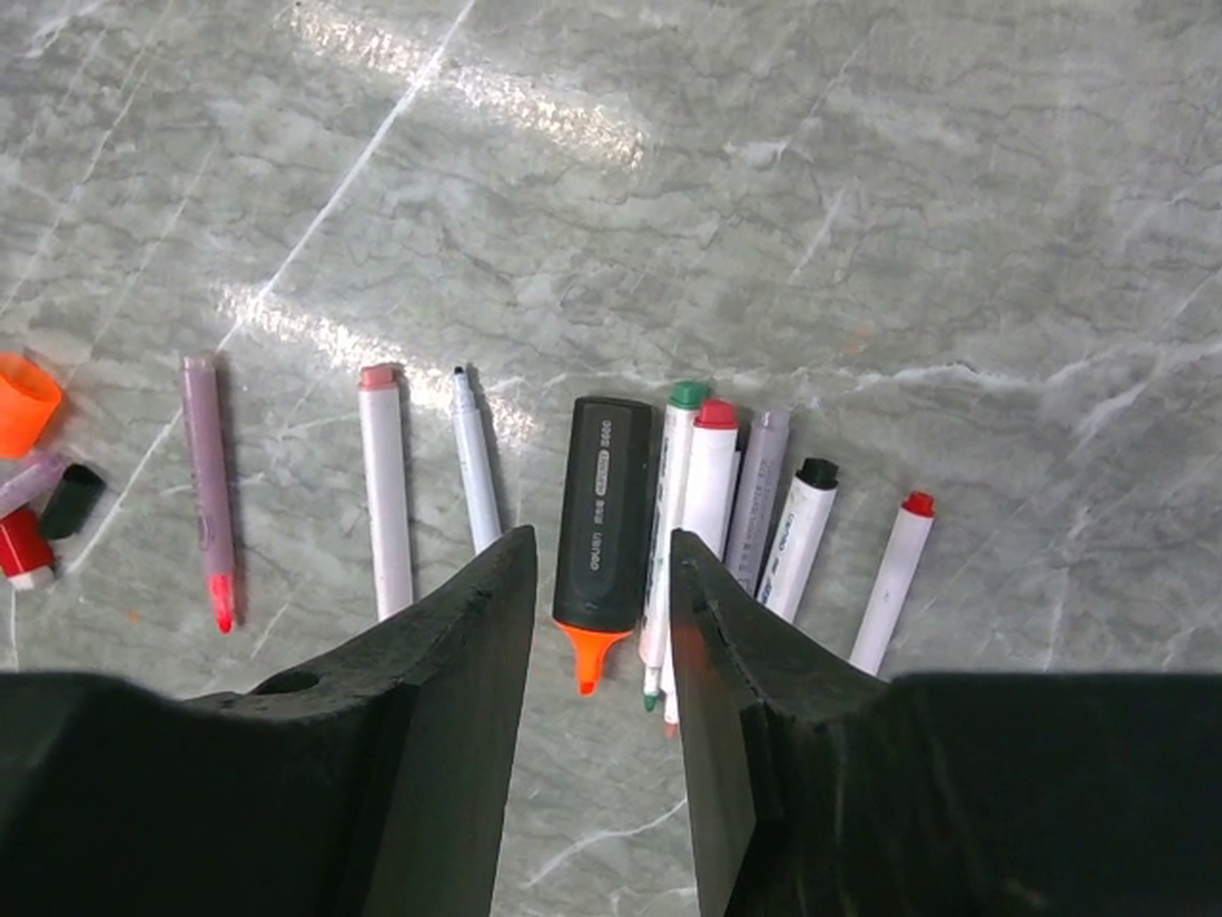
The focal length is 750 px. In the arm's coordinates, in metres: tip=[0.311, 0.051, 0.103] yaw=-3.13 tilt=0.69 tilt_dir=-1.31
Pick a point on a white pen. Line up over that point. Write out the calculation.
White pen: pixel (468, 425)
Going straight down, the gripper lands at: (664, 458)
Error right in the image ≈ -0.065 m
Error up in the image ≈ 0.007 m
Image right, in the arm's axes = (cos(yaw), sin(yaw)) = (cos(-3.13), sin(-3.13)) = (-1.000, -0.012)
Image up, in the arm's axes = (-sin(yaw), cos(yaw)) = (0.012, -1.000)
Move = error right × image right + error up × image up = -0.065 × (-1.000, -0.012) + 0.007 × (0.012, -1.000) = (0.065, -0.006) m
Target = tip + move = (0.311, 0.051) + (0.065, -0.006) = (0.376, 0.045) m
Length of the move = √(0.065² + (-0.006)²) = 0.065 m
Already lined up (within 0.02 m)? 0.065 ≥ 0.02, so no
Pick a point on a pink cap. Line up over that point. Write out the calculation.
Pink cap: pixel (715, 415)
Going straight down, the gripper lands at: (664, 458)
Error right in the image ≈ 0.015 m
Error up in the image ≈ 0.015 m
Image right, in the arm's axes = (cos(yaw), sin(yaw)) = (cos(-3.13), sin(-3.13)) = (-1.000, -0.012)
Image up, in the arm's axes = (-sin(yaw), cos(yaw)) = (0.012, -1.000)
Move = error right × image right + error up × image up = 0.015 × (-1.000, -0.012) + 0.015 × (0.012, -1.000) = (-0.015, -0.015) m
Target = tip + move = (0.311, 0.051) + (-0.015, -0.015) = (0.296, 0.036) m
Length of the move = √((-0.015)² + (-0.015)²) = 0.021 m
Already lined up (within 0.02 m)? 0.021 ≥ 0.02, so no
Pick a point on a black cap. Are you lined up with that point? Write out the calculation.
Black cap: pixel (79, 491)
Going straight down, the gripper lands at: (664, 458)
Error right in the image ≈ -0.223 m
Error up in the image ≈ -0.023 m
Image right, in the arm's axes = (cos(yaw), sin(yaw)) = (cos(-3.13), sin(-3.13)) = (-1.000, -0.012)
Image up, in the arm's axes = (-sin(yaw), cos(yaw)) = (0.012, -1.000)
Move = error right × image right + error up × image up = -0.223 × (-1.000, -0.012) + (-0.023) × (0.012, -1.000) = (0.223, 0.026) m
Target = tip + move = (0.311, 0.051) + (0.223, 0.026) = (0.534, 0.077) m
Length of the move = √(0.223² + 0.026²) = 0.225 m
Lined up (within 0.02 m)? 0.225 ≥ 0.02, so no
